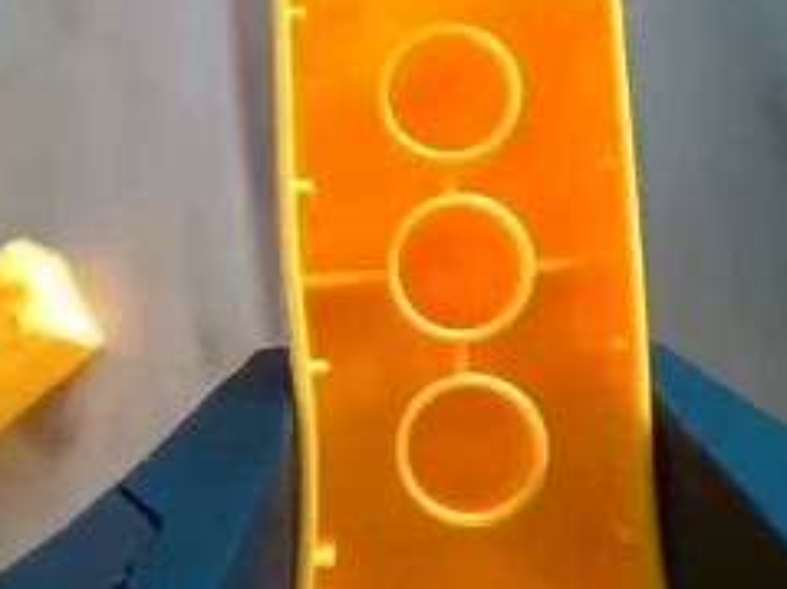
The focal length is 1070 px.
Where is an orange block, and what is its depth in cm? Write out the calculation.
Location: (459, 228)
Edge pixels: (287, 294), (639, 271)
Apparent size = sqrt((639 - 287)^2 + (294 - 271)^2) = 353 px
Actual size: about 3.1 cm
Distance from the camera = focal length * actual size / apparent size = 1070 * 3.1 / 353 = 9.4 cm
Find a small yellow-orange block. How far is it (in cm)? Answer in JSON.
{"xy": [8, 330], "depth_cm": 26.4}
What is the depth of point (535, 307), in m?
0.093
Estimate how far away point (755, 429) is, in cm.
8.5
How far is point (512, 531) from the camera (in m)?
0.090
